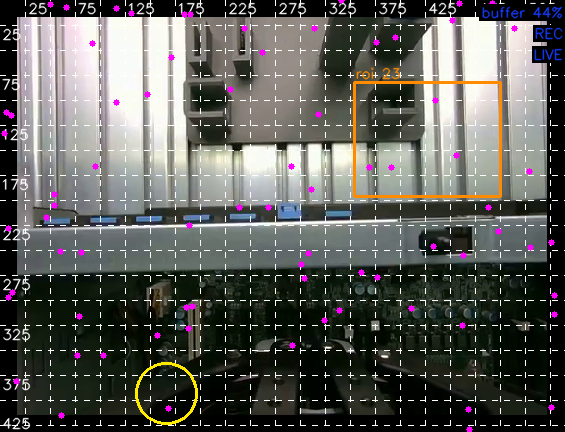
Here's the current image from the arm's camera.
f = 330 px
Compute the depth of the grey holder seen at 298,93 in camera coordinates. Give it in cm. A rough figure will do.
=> 29
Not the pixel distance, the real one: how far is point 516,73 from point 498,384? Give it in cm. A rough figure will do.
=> 27
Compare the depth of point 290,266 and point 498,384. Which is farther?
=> point 498,384
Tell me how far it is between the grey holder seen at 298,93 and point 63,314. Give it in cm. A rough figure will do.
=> 24
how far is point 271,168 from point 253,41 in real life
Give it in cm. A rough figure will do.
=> 11
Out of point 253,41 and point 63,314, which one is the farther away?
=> point 253,41
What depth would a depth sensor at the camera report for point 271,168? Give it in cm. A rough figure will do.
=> 29
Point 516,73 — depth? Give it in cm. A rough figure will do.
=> 29
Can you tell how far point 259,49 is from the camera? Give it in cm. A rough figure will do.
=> 29
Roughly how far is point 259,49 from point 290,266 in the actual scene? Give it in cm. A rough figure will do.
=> 24
